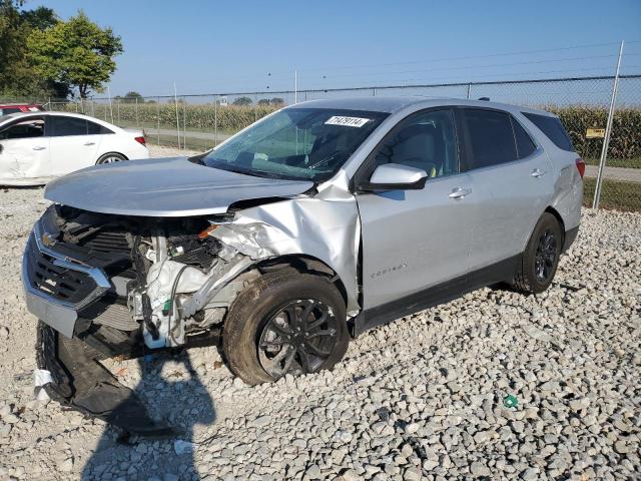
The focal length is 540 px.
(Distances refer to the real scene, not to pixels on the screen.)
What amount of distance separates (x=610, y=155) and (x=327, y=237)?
58.5 feet

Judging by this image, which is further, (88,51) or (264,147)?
(88,51)

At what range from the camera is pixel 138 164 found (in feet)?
13.6

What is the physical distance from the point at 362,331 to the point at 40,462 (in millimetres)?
2008

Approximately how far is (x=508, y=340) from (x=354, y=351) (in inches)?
49.3

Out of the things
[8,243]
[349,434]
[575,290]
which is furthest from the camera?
[8,243]

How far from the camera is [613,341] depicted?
4.31m

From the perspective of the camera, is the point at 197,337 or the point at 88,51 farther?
the point at 88,51

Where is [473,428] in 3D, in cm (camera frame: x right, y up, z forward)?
(86, -106, 306)

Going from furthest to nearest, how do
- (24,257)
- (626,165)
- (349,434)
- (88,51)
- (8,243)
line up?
(88,51) → (626,165) → (8,243) → (24,257) → (349,434)

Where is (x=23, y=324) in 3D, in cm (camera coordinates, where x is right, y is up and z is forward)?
(-236, -66, 430)

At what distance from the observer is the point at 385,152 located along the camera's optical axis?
3695mm

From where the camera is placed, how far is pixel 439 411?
3.20 metres

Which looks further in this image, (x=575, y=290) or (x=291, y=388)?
(x=575, y=290)

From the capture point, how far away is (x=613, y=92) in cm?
920

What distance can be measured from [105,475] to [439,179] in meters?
2.81

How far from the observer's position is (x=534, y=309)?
16.1 ft

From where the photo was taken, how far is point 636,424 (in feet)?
10.3

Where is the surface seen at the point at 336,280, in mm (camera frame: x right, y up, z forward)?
(99, -251, 3438)

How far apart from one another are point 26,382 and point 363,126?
2.81m

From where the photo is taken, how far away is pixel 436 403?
3285 mm

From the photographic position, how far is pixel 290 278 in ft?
10.6

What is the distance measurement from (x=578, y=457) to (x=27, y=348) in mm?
3683
